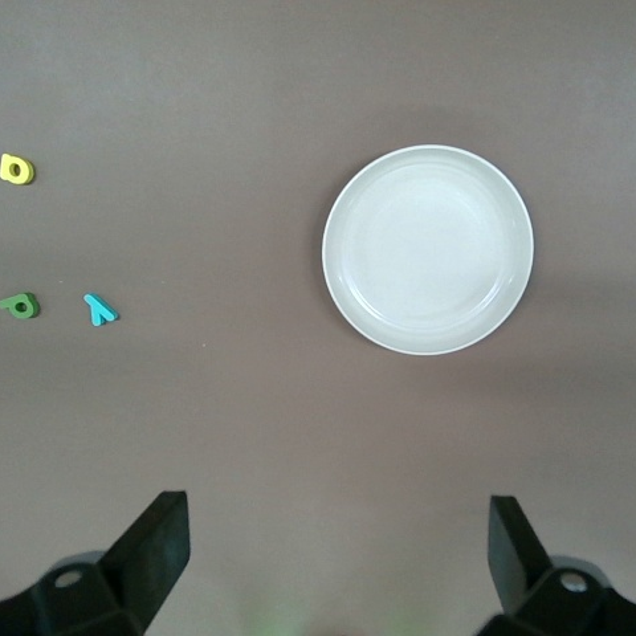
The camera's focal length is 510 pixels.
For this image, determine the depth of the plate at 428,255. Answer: 49.8 cm
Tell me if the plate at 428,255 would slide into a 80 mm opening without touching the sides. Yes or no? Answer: No
